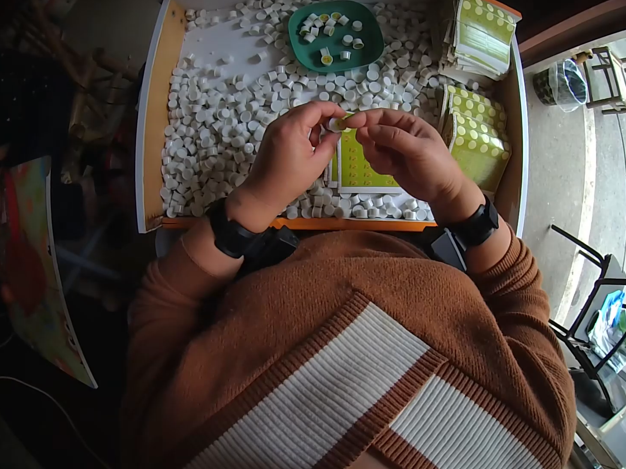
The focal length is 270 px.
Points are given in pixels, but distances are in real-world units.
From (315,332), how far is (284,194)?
12.9 centimetres

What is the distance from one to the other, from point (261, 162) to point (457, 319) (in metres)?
0.23

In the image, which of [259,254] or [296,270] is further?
[259,254]

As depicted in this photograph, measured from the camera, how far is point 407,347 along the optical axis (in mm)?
176

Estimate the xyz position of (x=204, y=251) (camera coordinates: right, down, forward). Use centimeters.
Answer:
(-11.3, 1.7, 25.8)

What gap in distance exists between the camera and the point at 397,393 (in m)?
0.14

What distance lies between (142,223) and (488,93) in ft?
1.93

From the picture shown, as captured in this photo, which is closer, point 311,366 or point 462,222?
point 311,366

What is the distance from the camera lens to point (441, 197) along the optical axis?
0.25m

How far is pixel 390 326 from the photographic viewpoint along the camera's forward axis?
7.53 inches

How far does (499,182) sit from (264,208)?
37.5 cm

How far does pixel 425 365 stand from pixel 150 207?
1.283 feet

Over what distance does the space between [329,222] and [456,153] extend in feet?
0.70

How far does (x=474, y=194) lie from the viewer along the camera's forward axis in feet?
0.79

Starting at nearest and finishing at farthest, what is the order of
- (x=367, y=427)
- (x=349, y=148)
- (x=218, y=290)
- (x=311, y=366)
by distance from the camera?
(x=367, y=427) → (x=311, y=366) → (x=218, y=290) → (x=349, y=148)

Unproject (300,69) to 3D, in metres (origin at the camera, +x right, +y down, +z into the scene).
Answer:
(-0.022, -0.249, 0.341)

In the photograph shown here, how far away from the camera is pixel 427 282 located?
22.0 centimetres

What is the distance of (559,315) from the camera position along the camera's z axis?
103.9 cm

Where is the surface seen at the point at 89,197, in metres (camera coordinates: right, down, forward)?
(-0.889, -0.146, 0.759)

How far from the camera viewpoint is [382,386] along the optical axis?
0.484 feet

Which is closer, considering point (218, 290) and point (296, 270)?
point (296, 270)

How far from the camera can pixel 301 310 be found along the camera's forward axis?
0.21 metres

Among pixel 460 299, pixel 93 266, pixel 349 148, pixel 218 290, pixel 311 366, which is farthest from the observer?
pixel 93 266
